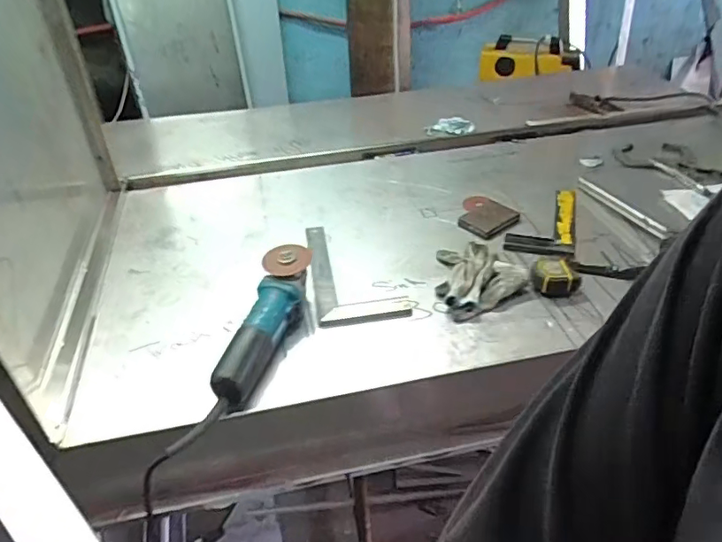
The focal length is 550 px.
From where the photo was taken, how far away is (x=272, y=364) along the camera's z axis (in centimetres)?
80.7

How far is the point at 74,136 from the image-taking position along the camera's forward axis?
1080 millimetres

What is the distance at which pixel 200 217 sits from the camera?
113.8cm

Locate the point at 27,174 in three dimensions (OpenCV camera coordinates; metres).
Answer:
(-0.529, -0.153, 0.871)

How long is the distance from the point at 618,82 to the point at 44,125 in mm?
1775

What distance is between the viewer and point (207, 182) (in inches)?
49.50

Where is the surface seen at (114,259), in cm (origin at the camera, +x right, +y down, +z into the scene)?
(-46.8, -2.3, 104.2)

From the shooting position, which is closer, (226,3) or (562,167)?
(562,167)

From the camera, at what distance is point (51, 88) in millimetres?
1020

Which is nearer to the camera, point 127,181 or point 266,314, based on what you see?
point 266,314

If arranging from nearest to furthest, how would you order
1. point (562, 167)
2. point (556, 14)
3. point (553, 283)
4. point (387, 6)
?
1. point (553, 283)
2. point (562, 167)
3. point (387, 6)
4. point (556, 14)

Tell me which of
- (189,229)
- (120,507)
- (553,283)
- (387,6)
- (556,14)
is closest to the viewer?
(120,507)

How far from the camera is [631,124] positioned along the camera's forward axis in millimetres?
1357

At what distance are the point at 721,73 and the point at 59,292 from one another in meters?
1.948

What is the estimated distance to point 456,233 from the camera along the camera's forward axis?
106.5cm

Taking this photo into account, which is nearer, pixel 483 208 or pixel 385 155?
pixel 483 208

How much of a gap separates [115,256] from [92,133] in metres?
0.299

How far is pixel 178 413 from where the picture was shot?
2.498ft

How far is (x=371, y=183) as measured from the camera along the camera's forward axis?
1.217 metres

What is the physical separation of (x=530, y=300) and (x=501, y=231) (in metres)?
0.207

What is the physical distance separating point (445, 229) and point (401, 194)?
149 mm

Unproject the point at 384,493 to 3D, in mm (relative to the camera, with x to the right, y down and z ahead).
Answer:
(62, 584, 1439)

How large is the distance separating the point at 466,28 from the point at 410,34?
0.698 feet
